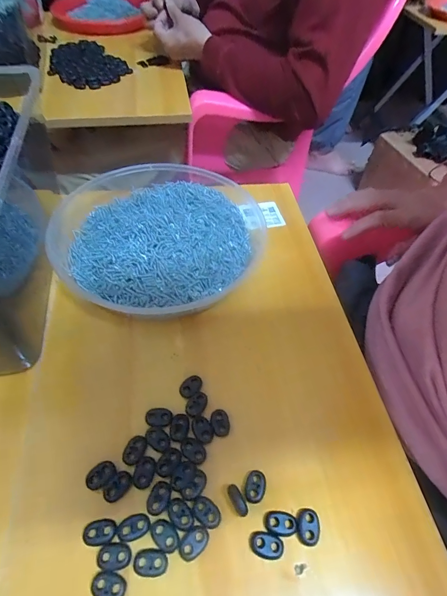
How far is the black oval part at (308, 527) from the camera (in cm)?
24.5
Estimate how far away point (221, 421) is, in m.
0.28
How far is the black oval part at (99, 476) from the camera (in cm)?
26.0
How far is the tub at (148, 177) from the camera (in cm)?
39.5
